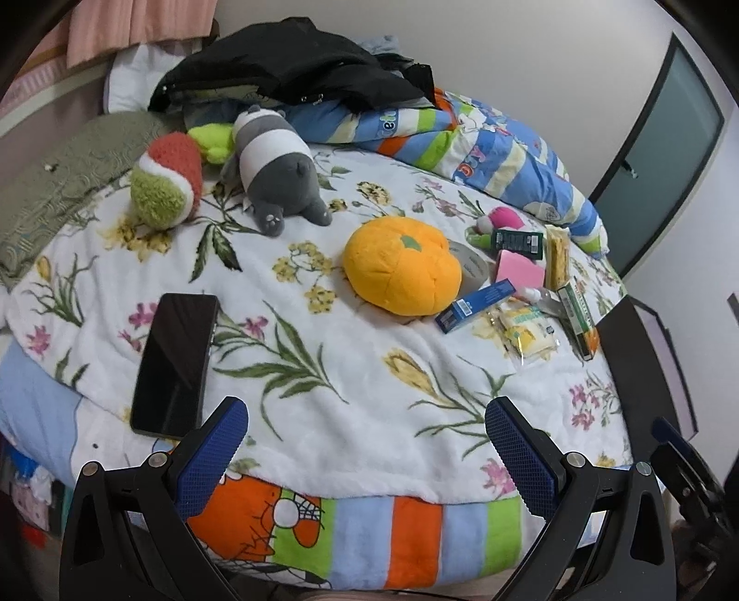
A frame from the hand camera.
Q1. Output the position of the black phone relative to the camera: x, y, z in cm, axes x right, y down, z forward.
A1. -18.7, 5.0, 23.0

